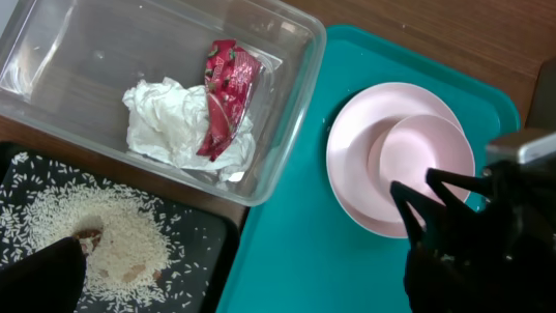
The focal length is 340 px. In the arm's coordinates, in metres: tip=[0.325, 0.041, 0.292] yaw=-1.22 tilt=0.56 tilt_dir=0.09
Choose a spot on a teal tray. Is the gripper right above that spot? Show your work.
Teal tray: pixel (318, 271)
Going straight down, the gripper lands at: (206, 193)
Offset right in the picture ≈ 0.137 m
Offset up in the picture ≈ -0.097 m
Picture right, in the arm's axes = (cos(yaw), sin(yaw)) = (cos(-1.22), sin(-1.22)) = (0.344, -0.939)
Picture up, in the arm's axes = (-sin(yaw), cos(yaw)) = (0.939, 0.344)
Move = offset right * picture right + offset up * picture up = 0.137 * (0.344, -0.939) + (-0.097) * (0.939, 0.344) = (-0.044, -0.162) m
Goal = tip + move = (0.325, 0.041) + (-0.044, -0.162) = (0.281, -0.121) m
Distance to move = sqrt((-0.044)^2 + (-0.162)^2) = 0.168 m
Lined up (within 0.02 m)? 0.168 >= 0.02, so no
